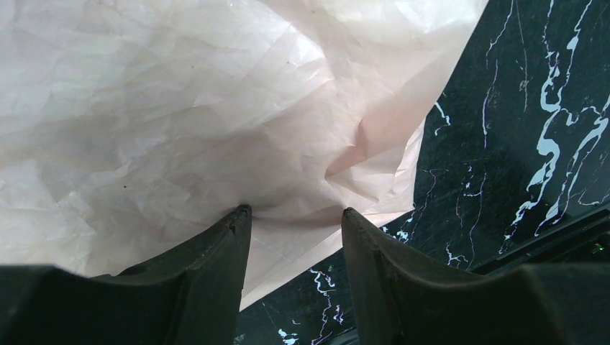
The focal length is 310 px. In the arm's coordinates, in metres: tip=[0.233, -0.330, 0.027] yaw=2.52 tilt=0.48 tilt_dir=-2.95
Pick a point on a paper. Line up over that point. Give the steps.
Paper: at (189, 107)
Going straight down, the gripper lands at: (290, 205)
Gap right in the image ≈ -0.039 m
Gap up in the image ≈ 0.054 m
Image right, in the arm's axes = (cos(yaw), sin(yaw)) = (cos(2.52), sin(2.52)) = (-0.813, 0.582)
Image up, in the arm's axes = (-sin(yaw), cos(yaw)) = (-0.582, -0.813)
Move = gap right * image right + gap up * image up = -0.039 * (-0.813, 0.582) + 0.054 * (-0.582, -0.813) = (0.000, -0.067) m
Goal = tip + move = (0.233, -0.330) + (0.000, -0.067) = (0.233, -0.397) m
Distance to move = sqrt(0.000^2 + (-0.067)^2) = 0.067 m
Lined up already (within 0.02 m)? 0.067 >= 0.02, so no
